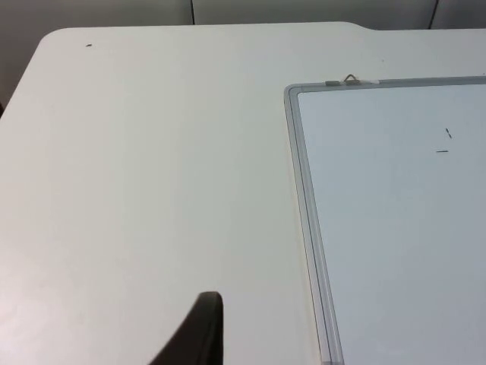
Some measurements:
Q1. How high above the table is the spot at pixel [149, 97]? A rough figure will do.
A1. Around 0.00 m.

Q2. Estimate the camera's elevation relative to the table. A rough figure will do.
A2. Around 0.38 m.

